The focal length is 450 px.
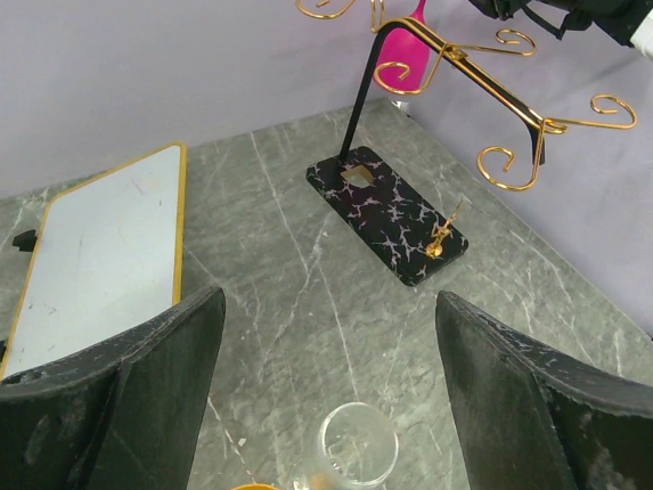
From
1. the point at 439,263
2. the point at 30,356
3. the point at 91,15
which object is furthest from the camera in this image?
the point at 439,263

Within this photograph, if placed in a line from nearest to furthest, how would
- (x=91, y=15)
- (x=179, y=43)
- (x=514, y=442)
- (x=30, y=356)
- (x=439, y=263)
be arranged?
(x=514, y=442)
(x=30, y=356)
(x=91, y=15)
(x=179, y=43)
(x=439, y=263)

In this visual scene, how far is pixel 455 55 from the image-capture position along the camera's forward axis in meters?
0.508

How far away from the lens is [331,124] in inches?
33.33

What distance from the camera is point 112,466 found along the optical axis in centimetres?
7.7

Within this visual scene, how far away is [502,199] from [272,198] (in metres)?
0.437

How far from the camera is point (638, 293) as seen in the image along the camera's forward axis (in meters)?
0.703

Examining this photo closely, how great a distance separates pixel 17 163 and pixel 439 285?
599mm

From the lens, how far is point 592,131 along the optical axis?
675 millimetres

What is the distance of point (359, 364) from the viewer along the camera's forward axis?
0.554 metres

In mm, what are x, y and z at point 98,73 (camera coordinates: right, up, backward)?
(-286, 215, -561)

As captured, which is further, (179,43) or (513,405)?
(179,43)

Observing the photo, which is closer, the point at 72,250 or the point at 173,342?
the point at 173,342

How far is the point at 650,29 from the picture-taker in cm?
39.1

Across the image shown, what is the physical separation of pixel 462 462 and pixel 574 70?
1.910ft

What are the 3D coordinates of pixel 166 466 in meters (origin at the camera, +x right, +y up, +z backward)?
(-0.037, -0.051, -0.102)

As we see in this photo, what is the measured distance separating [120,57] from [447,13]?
57.4cm

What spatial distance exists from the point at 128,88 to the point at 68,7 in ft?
0.398

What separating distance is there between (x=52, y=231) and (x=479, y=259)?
1.964 ft

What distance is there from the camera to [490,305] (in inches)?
25.62

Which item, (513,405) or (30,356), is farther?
(30,356)

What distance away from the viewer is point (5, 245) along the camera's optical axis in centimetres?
56.3

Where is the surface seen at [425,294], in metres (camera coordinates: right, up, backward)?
(0.143, -0.072, -0.641)
